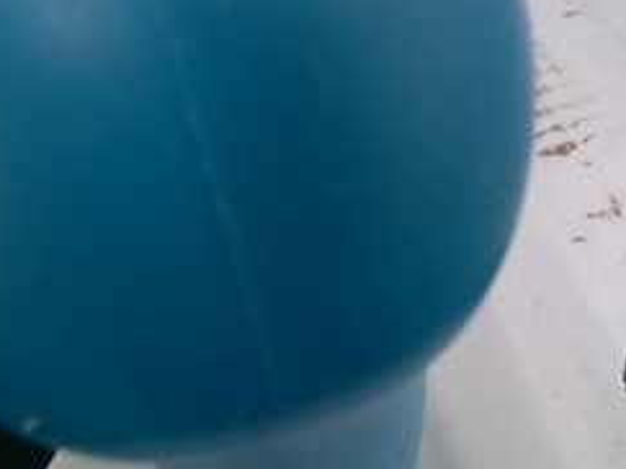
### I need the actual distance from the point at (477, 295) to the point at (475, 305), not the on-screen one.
0.4cm

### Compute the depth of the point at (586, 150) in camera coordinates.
22.7cm

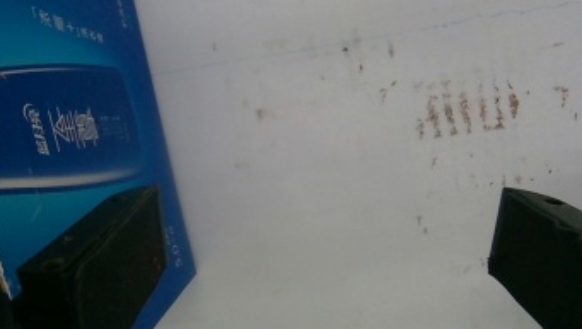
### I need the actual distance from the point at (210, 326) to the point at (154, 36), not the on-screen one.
23.4cm

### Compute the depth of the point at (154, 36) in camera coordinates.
27.1cm

